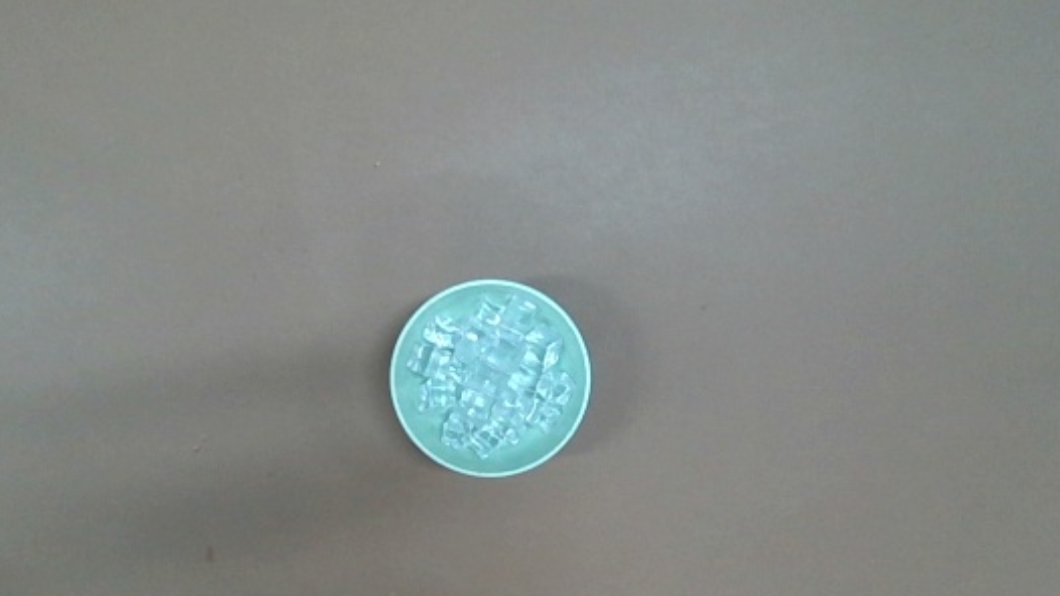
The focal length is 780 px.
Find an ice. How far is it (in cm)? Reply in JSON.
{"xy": [492, 375], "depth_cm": 54.5}
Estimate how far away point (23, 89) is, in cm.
53.2
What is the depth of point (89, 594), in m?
0.608
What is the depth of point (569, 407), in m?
0.541
